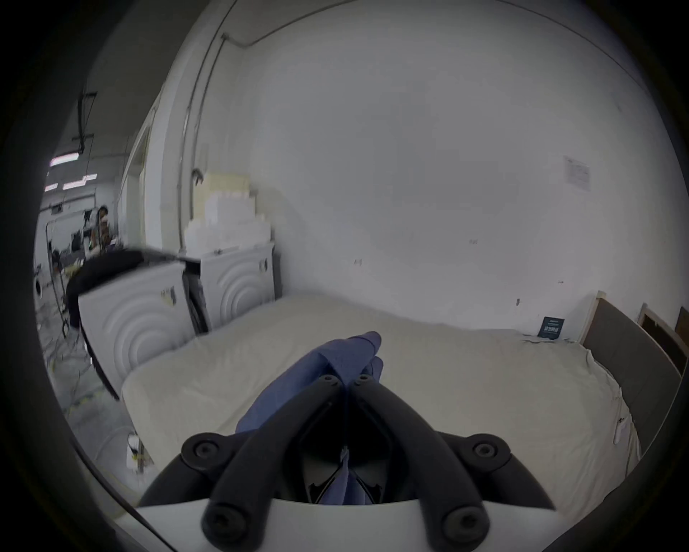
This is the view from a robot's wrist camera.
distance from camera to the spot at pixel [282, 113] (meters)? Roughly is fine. 1.17 m
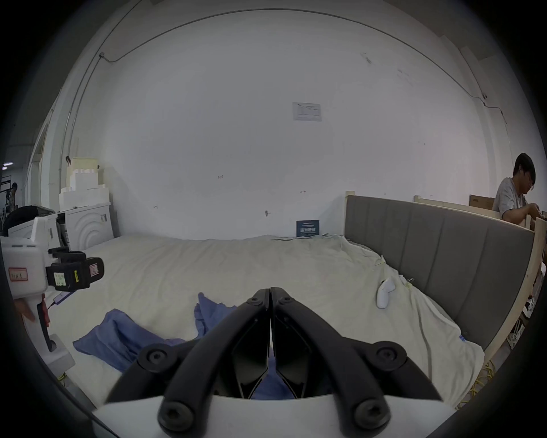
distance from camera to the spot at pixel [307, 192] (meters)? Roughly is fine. 1.17 m
